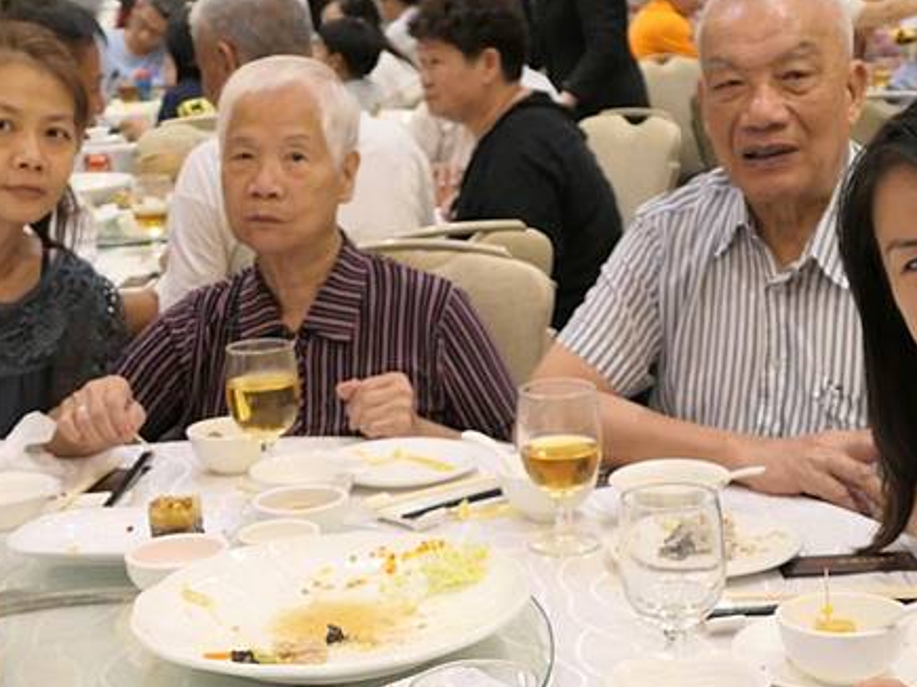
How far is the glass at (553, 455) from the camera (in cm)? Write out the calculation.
Opposite edges: (558, 377), (558, 554)
True size ≈ 16.9 cm
Size in the image = 554 - 377 = 177 px
Focal length ≈ 1680 px
Distance from the camera = focal length * true size / size in the image = 1680 * 16.9 / 177 = 160.4 cm
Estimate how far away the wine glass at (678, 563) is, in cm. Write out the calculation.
Opposite edges: (671, 483), (671, 645)
True size ≈ 12.3 cm
Size in the image = 645 - 483 = 162 px
Distance from the camera = focal length * true size / size in the image = 1680 * 12.3 / 162 = 127.6 cm
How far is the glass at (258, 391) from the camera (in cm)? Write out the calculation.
Opposite edges: (263, 338), (264, 446)
True size ≈ 11.9 cm
Size in the image = sqrt((264 - 263)^2 + (446 - 338)^2) = 108 px
Distance from the camera = focal length * true size / size in the image = 1680 * 11.9 / 108 = 185.1 cm
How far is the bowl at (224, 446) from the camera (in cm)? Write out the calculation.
Opposite edges: (188, 440), (262, 440)
True size ≈ 8.4 cm
Size in the image = 262 - 188 = 74 px
Distance from the camera = focal length * true size / size in the image = 1680 * 8.4 / 74 = 190.7 cm
